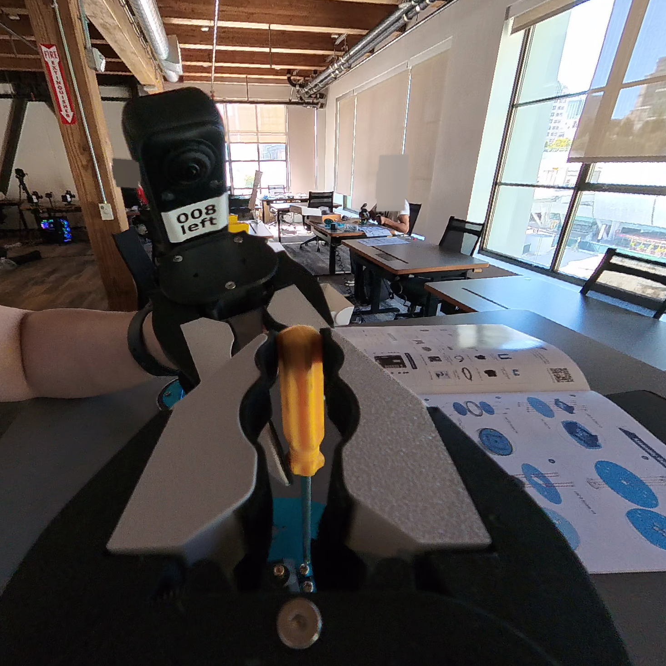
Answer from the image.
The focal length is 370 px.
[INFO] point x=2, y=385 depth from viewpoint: 13.9 in
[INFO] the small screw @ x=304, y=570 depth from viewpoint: 7.4 in
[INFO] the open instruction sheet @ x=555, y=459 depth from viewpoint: 13.1 in
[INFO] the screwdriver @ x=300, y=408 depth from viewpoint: 5.6 in
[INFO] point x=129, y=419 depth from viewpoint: 14.1 in
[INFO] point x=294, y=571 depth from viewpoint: 7.4 in
